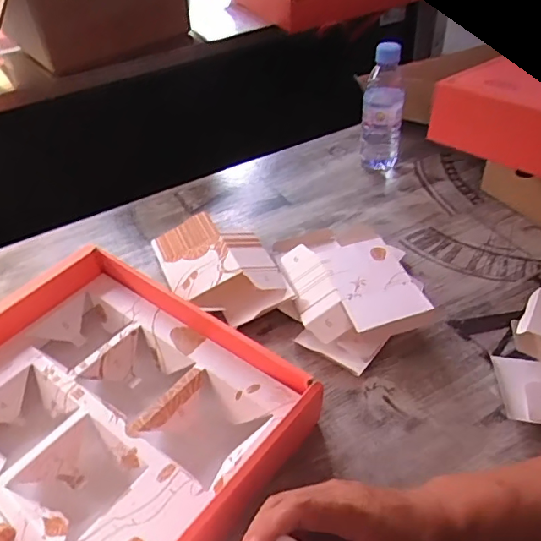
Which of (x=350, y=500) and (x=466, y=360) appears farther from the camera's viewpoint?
(x=466, y=360)

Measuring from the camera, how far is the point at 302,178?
2.708 feet

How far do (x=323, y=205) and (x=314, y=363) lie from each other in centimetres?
27.9

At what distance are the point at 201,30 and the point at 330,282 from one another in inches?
35.28

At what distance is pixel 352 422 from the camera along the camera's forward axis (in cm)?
51.1

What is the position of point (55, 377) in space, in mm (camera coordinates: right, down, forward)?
(-212, 106, 522)

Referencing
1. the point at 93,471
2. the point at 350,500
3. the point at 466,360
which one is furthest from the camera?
the point at 466,360

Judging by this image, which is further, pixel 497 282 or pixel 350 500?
pixel 497 282

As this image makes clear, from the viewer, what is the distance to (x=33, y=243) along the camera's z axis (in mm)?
757

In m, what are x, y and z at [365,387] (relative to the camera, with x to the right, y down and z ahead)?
(0.097, 0.119, 0.538)

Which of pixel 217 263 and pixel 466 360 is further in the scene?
pixel 217 263

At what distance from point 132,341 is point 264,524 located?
268mm

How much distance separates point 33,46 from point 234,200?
1.771ft

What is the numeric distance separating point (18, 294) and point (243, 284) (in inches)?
9.86

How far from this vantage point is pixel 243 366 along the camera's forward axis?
51.0cm

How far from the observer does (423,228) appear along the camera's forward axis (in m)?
0.716

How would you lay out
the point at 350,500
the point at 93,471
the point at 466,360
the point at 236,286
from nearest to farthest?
1. the point at 350,500
2. the point at 93,471
3. the point at 466,360
4. the point at 236,286

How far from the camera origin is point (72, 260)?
2.008 feet

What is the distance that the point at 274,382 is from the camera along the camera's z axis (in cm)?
49.3

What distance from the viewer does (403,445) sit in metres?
0.491

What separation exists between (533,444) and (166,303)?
0.384 metres

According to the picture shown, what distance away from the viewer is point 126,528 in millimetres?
409

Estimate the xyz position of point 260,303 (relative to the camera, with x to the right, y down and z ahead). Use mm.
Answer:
(-11, 37, 609)
